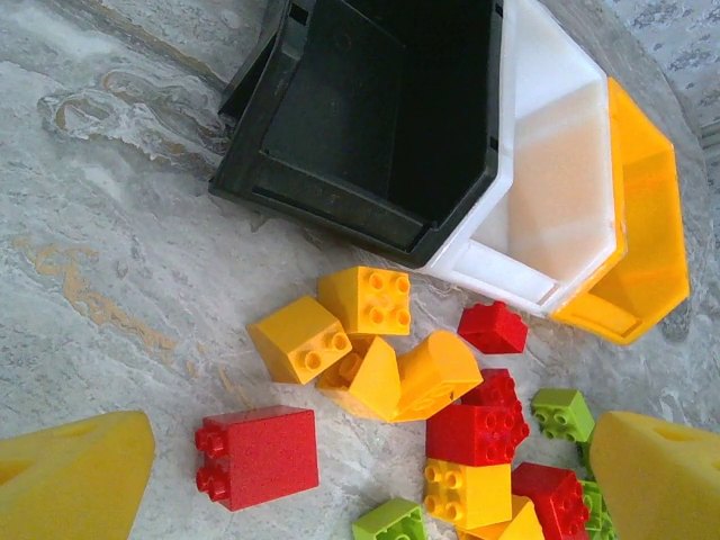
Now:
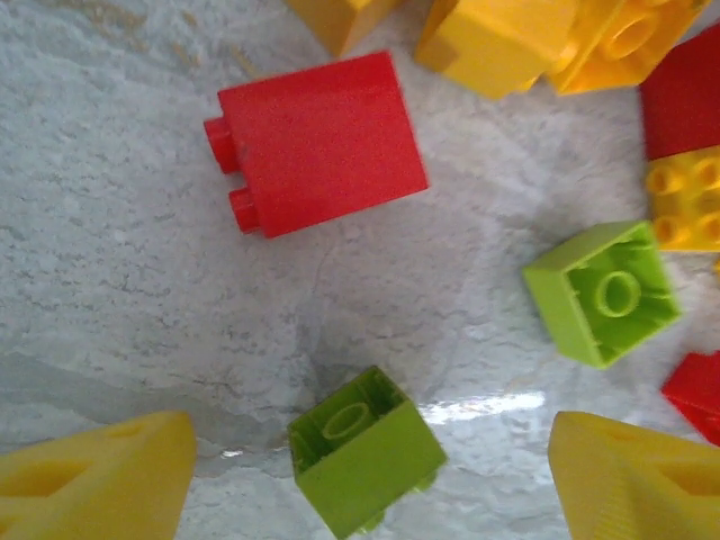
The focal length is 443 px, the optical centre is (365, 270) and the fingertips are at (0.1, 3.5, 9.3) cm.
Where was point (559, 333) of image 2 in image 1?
out of view
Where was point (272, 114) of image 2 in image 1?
[251, 441]
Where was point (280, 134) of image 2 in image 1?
[252, 455]
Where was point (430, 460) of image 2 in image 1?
out of view
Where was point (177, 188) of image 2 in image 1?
[161, 452]
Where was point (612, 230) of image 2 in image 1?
[403, 506]
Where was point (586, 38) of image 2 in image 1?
[403, 407]
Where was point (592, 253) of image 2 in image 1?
[391, 523]
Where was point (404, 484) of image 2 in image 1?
out of view
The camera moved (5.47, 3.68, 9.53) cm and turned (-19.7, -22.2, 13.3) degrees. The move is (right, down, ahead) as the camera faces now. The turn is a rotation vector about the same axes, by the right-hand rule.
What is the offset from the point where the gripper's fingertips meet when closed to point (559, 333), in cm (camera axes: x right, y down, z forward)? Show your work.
In image 1: out of view, so can't triangulate
Estimated depth ≈ 13.5 cm
Right of the camera = (x − centre x) × depth ÷ focal length = (559 − 365) × 13.5 ÷ 443 = 5.9 cm
Down from the camera = (y − centre y) × depth ÷ focal length = (333 − 270) × 13.5 ÷ 443 = 1.9 cm
Offset = (right, down, depth) − fingertips = (5.9, 1.9, 13.5) − (0.1, 3.5, 9.3) = (5.8, -1.6, 4.2) cm
Between the fingers? no
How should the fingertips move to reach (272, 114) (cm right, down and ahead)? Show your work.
In image 1: (251, 441)
Lens distortion: small
Corrected for the turn = (251, 441) rotated by (19.7, 22.2, -13.3) degrees = (449, 280)
Parallax in x = 449 − 272 = 177 px
Pixels from centre = 449 − 365 = 84 px
Depth = (focal length × move right − pixels from centre × move ahead) ÷ parallax = (443 × 5.47 − 84 × 9.53) ÷ 177 = (2423.21 − 800.52) ÷ 177 = 1622.69 ÷ 177 = 9.2 cm
Right of the camera = (x − centre x) × depth ÷ focal length = (272 − 365) × 9.2 ÷ 443 = -1.9 cm
Down from the camera = (y − centre y) × depth ÷ focal length = (114 − 270) × 9.2 ÷ 443 = -3.2 cm
Offset = (right, down, depth) − fingertips = (-1.9, -3.2, 9.2) − (0.1, 3.5, 9.3) = (-2.0, -6.7, -0.1) cm
Between the fingers? no
